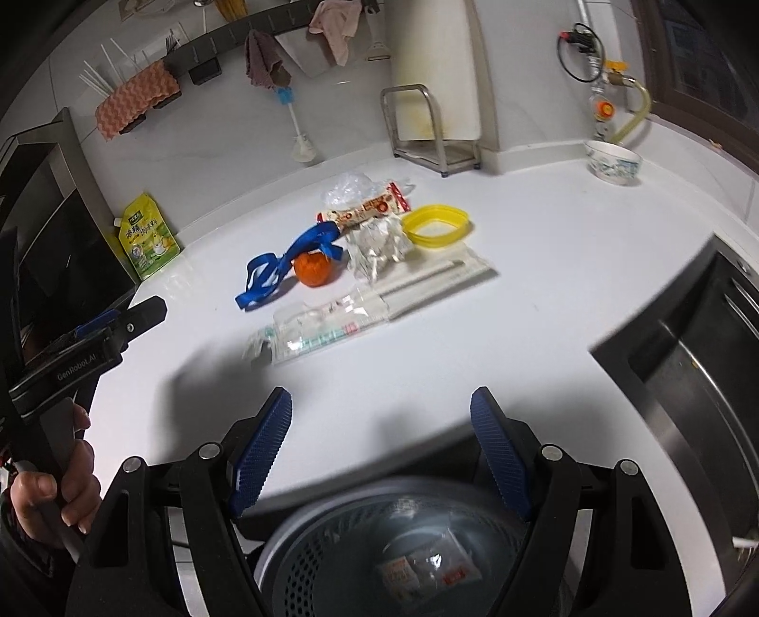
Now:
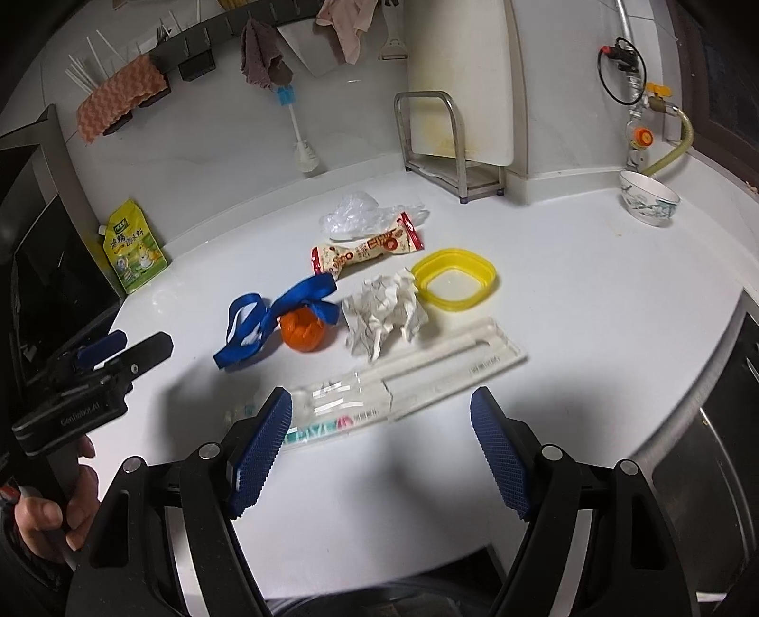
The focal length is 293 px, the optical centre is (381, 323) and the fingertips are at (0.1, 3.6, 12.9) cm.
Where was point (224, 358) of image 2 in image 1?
[245, 299]
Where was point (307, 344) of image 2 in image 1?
[317, 276]
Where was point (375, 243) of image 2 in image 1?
[370, 205]
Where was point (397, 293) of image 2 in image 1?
[388, 228]
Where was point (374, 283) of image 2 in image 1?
[369, 225]
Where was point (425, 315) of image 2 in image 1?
[411, 244]
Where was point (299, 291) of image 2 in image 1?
[309, 235]
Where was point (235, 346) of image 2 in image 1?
[254, 290]
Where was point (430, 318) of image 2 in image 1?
[416, 251]
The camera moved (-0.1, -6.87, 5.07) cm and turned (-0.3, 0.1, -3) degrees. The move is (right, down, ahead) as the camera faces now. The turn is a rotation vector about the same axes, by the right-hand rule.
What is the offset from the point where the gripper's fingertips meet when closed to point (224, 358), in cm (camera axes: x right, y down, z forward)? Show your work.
Match in image 1: (245, 299)
Lens distortion: too large to triangulate
Estimated depth ≈ 24.2 cm
Right of the camera ≈ -14.5 cm
Down from the camera ≈ 3.2 cm
From the fingertips = (right, down, depth) − fingertips = (-14.5, 3.2, 24.2) − (0.1, 3.6, 12.9) = (-14.6, -0.4, 11.3) cm
Would the fingertips close on that exact spot? no
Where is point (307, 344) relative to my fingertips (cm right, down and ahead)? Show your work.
Match in image 1: (317, 276)
Lens distortion: small
Without the rotation = (317, 276) rotated by (0.3, -0.1, 3) degrees = (319, 271)
Parallax in y = 271 − 344 = -73 px
Pixels from centre = 271 − 323 = -52 px
Depth = (focal length × move down − pixels from centre × move ahead) / parallax = (293 × (-6.87) − (-52) × 5.07) / (-73) = (-2012.91 − (-263.64)) / (-73) = -1749.27 / (-73) = 24.0 cm
Right of the camera = (x − centre x) × depth / focal length = (307 − 381) × 24.0 / 293 = -6.1 cm
Down from the camera = (y − centre y) × depth / focal length = (344 − 323) × 24.0 / 293 = 1.7 cm
From the fingertips = (right, down, depth) − fingertips = (-6.1, 1.7, 24.0) − (0.1, 3.6, 12.9) = (-6.2, -1.9, 11.1) cm
Would the fingertips close on that exact spot? no
